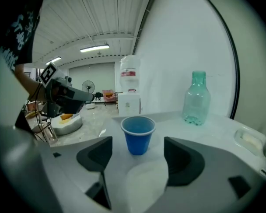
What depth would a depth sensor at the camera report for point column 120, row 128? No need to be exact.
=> 229 mm.
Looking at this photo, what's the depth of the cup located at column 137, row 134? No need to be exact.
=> 110 mm.
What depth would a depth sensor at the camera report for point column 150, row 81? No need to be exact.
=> 1108 mm.
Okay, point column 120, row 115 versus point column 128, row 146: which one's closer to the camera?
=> Point column 128, row 146.
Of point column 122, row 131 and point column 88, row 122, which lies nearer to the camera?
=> Point column 122, row 131.
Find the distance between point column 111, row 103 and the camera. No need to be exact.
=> 3934 mm.
